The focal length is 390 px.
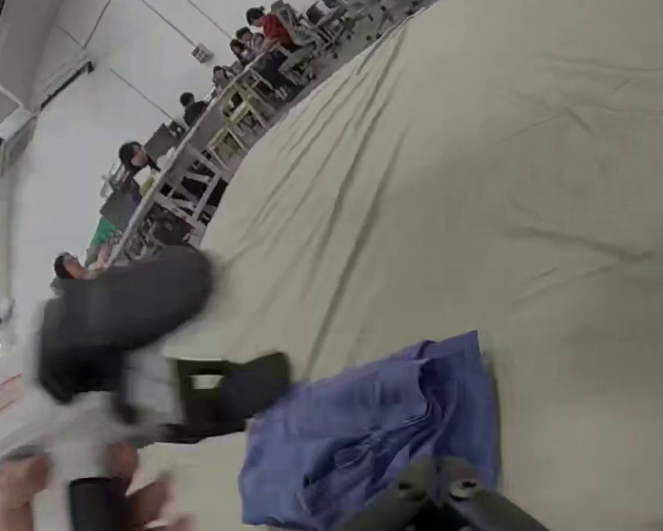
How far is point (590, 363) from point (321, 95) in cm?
120.5

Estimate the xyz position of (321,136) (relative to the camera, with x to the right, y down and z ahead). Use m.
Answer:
(-0.034, -0.318, 0.956)

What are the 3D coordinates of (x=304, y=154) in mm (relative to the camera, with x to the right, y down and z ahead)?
(-76, -275, 977)

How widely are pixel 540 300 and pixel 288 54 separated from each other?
484.3cm

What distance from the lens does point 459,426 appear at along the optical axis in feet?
0.881

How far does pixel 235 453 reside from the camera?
53.7cm

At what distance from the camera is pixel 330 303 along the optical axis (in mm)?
525

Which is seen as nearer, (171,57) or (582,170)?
(582,170)

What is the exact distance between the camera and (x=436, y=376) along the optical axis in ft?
0.968

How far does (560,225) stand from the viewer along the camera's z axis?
1.008ft

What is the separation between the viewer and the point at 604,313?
236 mm

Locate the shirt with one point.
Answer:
[373,428]

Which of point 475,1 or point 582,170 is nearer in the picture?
point 582,170

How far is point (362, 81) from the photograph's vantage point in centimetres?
99.5

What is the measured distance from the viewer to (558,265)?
0.289 m

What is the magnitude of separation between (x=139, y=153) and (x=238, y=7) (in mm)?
4733

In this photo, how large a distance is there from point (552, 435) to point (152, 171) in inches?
103.17

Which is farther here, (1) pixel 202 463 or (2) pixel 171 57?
(2) pixel 171 57
